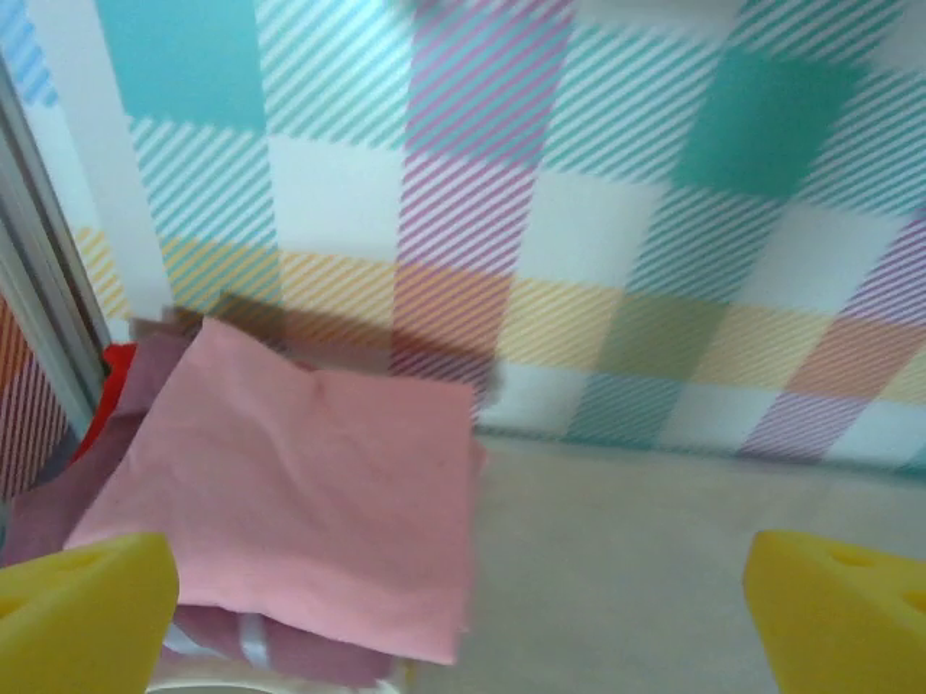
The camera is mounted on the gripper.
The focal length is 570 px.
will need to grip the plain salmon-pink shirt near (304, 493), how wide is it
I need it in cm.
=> approximately 21.0cm
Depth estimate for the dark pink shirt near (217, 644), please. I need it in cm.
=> approximately 30.1cm
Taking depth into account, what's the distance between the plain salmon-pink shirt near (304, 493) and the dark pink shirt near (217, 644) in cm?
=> approximately 8.9cm
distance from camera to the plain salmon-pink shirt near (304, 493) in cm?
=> approximately 33.7cm
